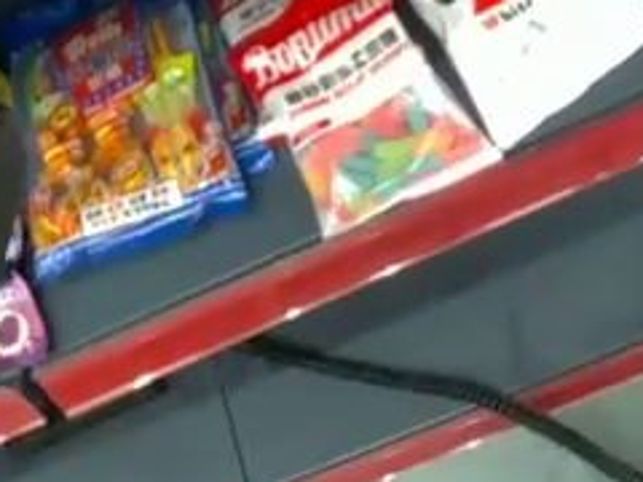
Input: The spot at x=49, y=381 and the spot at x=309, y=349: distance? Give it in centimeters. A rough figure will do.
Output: About 41 centimeters
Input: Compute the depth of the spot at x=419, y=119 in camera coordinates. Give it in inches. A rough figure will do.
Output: About 23 inches
